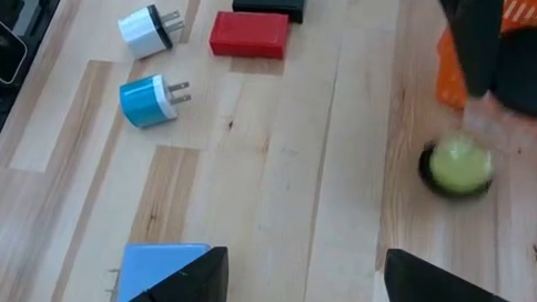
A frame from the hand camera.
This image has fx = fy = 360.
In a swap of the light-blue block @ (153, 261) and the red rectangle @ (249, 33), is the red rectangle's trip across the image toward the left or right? Left
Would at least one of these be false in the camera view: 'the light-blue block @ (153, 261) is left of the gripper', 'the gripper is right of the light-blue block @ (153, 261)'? No
